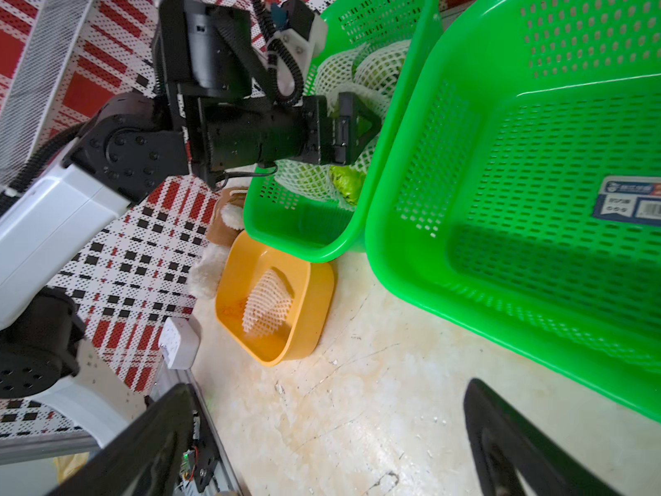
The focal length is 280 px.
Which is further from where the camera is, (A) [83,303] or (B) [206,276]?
(A) [83,303]

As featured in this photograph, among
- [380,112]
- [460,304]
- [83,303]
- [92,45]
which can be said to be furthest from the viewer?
[83,303]

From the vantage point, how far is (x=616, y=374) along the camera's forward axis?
140mm

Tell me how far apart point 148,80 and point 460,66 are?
2.180 ft

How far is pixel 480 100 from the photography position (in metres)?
0.30

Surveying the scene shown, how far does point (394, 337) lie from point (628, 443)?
0.18 metres

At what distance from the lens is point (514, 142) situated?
0.29 meters

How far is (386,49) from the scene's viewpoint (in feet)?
1.17

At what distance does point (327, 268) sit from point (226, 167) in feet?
0.63

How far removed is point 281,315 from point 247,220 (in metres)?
0.15

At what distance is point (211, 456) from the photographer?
48.2cm

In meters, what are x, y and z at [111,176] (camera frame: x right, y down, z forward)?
(-0.177, -0.054, 0.218)

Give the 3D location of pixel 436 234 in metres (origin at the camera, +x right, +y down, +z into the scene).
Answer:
(0.114, -0.014, 0.304)

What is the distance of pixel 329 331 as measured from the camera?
39.3cm

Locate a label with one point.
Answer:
(652, 202)

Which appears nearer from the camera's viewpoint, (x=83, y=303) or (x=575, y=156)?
(x=575, y=156)

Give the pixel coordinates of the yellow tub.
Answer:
(308, 309)

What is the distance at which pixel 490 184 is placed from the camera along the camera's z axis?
29.4 centimetres

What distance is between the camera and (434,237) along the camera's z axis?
0.30 meters
